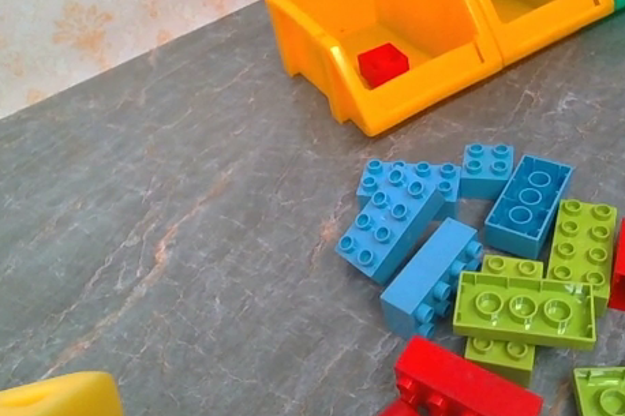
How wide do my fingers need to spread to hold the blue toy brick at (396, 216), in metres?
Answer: Approximately 0.036 m
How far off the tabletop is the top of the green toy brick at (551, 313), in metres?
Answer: Approximately 0.032 m
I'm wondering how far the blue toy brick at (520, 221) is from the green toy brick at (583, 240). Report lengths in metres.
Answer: Approximately 0.038 m
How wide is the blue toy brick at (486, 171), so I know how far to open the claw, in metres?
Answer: Approximately 0.031 m
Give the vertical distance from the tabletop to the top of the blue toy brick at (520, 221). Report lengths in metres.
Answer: Approximately 0.024 m
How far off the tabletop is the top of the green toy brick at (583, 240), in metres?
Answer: Approximately 0.023 m
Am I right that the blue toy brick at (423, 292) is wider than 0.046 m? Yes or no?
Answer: No
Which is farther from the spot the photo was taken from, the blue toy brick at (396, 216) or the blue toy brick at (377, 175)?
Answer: The blue toy brick at (377, 175)
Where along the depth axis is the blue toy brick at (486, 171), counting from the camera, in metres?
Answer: Approximately 0.340 m
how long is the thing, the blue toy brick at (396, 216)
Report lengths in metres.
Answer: Approximately 0.063 m
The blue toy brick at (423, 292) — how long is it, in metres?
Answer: Approximately 0.069 m
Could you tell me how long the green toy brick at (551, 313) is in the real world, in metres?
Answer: Approximately 0.065 m
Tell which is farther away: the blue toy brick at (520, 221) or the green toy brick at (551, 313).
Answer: The blue toy brick
